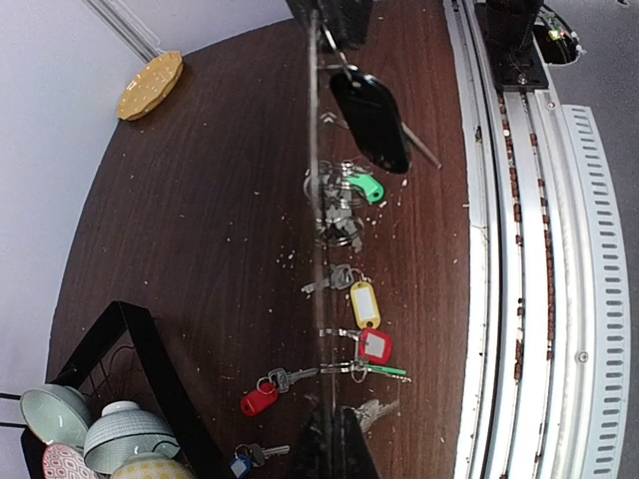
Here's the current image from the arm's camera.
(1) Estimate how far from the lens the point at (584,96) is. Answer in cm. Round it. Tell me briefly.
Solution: Depth: 30 cm.
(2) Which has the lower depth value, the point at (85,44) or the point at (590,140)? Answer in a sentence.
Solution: The point at (590,140) is closer to the camera.
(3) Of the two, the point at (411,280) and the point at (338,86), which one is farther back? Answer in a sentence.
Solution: The point at (411,280) is further.
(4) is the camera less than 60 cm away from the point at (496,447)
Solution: Yep
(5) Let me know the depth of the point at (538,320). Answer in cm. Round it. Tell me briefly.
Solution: Close to 25 cm.
